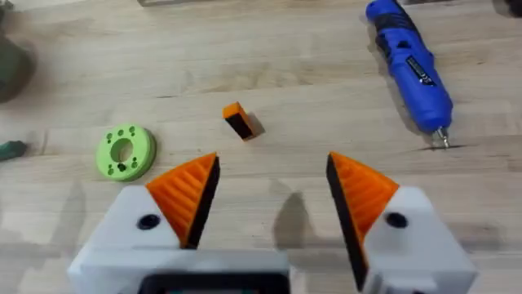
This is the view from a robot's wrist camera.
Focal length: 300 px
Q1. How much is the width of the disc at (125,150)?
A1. 92 millimetres

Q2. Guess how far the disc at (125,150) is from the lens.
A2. Roughly 461 millimetres.

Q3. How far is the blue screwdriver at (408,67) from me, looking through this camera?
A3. The camera is 372 millimetres from the blue screwdriver at (408,67).

